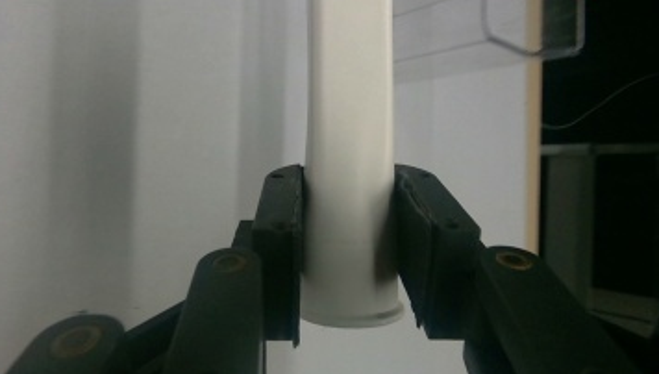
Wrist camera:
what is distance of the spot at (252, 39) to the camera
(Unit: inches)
6.9 inches from the camera.

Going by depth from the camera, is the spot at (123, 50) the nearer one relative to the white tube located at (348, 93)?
No.

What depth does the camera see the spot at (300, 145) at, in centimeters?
19.4 centimeters, roughly.

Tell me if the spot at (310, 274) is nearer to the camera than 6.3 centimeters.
No.

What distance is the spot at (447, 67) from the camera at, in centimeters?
Roughly 19.4 centimeters.

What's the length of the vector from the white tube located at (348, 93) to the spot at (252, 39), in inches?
Around 4.1 inches.

